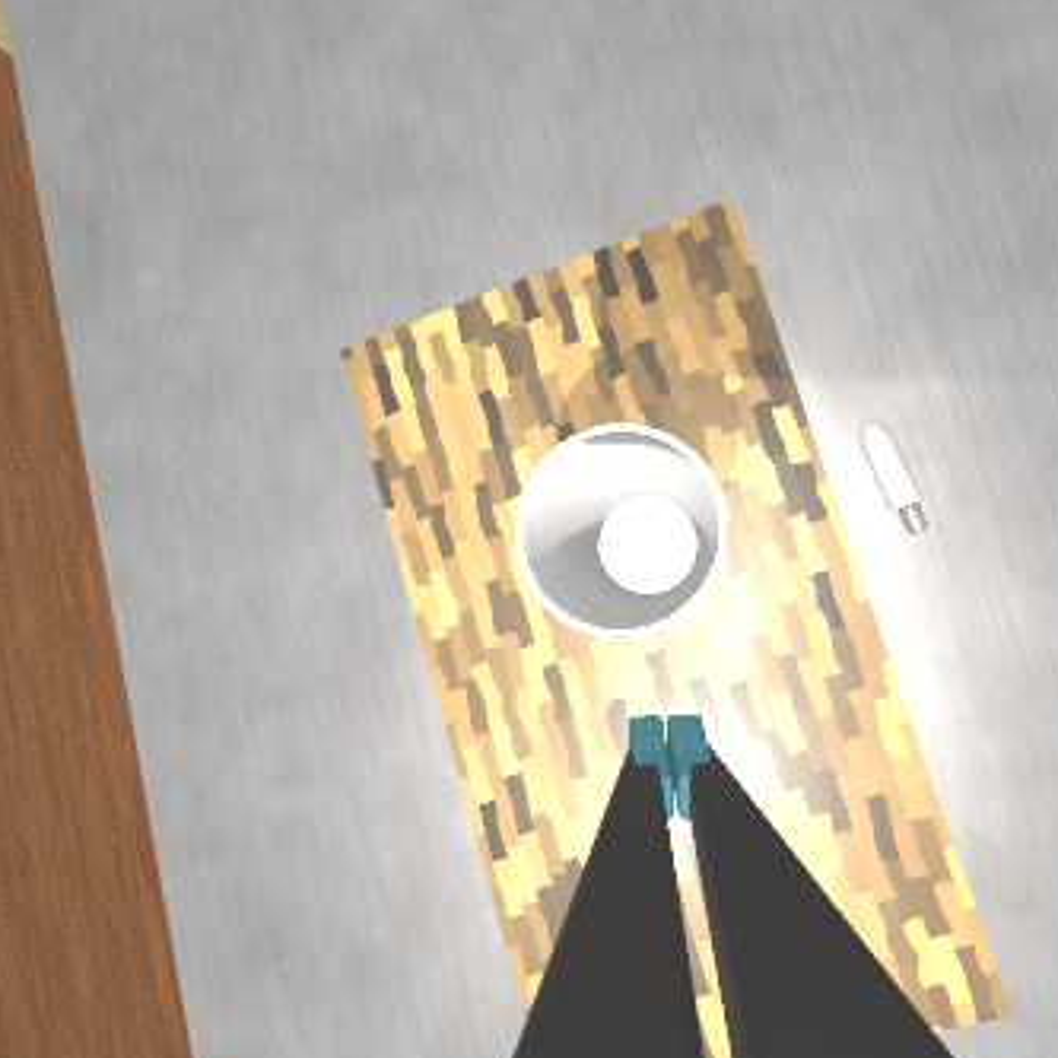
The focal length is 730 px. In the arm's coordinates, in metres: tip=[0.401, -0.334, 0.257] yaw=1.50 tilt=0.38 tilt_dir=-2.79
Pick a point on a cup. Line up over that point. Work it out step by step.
Cup: pixel (621, 532)
Spot straight below the gripper: (703, 637)
Error right in the image ≈ -0.041 m
Error up in the image ≈ 0.056 m
Image right, in the arm's axes = (cos(yaw), sin(yaw)) = (cos(1.50), sin(1.50)) = (0.071, 0.997)
Image up, in the arm's axes = (-sin(yaw), cos(yaw)) = (-0.997, 0.071)
Move = error right · image right + error up · image up = -0.041 · (0.071, 0.997) + 0.056 · (-0.997, 0.071) = (-0.059, -0.037) m
New position = tip + move = (0.401, -0.334) + (-0.059, -0.037) = (0.342, -0.371) m
Distance to move = √((-0.059)² + (-0.037)²) = 0.070 m
Lined up to begin with (within 0.02 m)? 0.070 ≥ 0.02, so no
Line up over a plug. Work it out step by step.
Plug: pixel (894, 478)
Spot straight below the gripper: (703, 637)
Error right in the image ≈ 0.094 m
Error up in the image ≈ 0.076 m
Image right, in the arm's axes = (cos(yaw), sin(yaw)) = (cos(1.50), sin(1.50)) = (0.071, 0.997)
Image up, in the arm's axes = (-sin(yaw), cos(yaw)) = (-0.997, 0.071)
Move = error right · image right + error up · image up = 0.094 · (0.071, 0.997) + 0.076 · (-0.997, 0.071) = (-0.069, 0.099) m
New position = tip + move = (0.401, -0.334) + (-0.069, 0.099) = (0.332, -0.235) m
Distance to move = √((-0.069)² + 0.099²) = 0.121 m
Lined up to begin with (within 0.02 m)? 0.121 ≥ 0.02, so no
